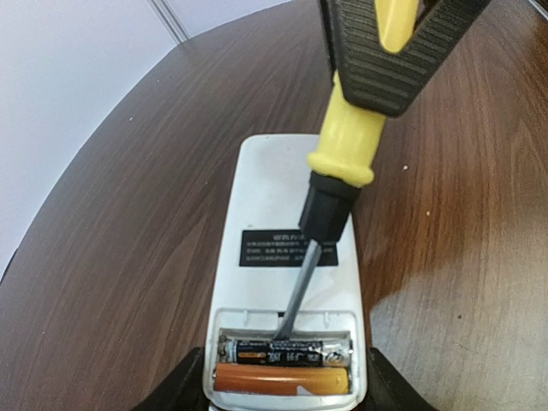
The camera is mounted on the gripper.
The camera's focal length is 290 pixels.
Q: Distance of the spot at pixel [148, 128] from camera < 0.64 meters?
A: Yep.
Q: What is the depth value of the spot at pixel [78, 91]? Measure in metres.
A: 0.448 meters.
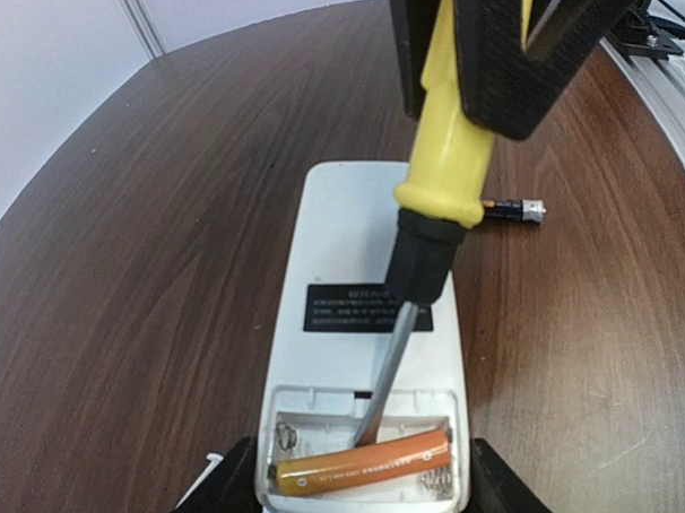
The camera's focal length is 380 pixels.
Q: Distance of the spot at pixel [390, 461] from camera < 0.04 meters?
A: Nope.
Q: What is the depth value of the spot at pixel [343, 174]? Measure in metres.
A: 0.150 meters.
